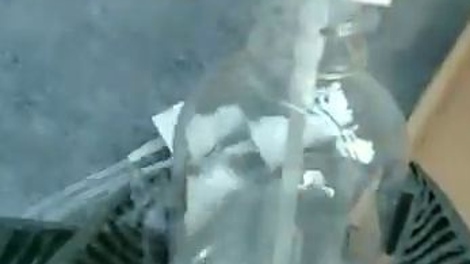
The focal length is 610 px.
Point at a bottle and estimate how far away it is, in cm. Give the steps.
Location: (235, 157)
Opposite edges: (176, 187), (403, 214)
Size in pixels = √((403 - 176)² + (214 - 187)²) = 229 px
Real size ≈ 4.3 cm
Distance from the camera = focal length · real size / size in pixels = 610 · 4.3 / 229 = 11.5 cm
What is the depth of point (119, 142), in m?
0.291
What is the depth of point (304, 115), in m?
0.108
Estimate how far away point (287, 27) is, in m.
0.108
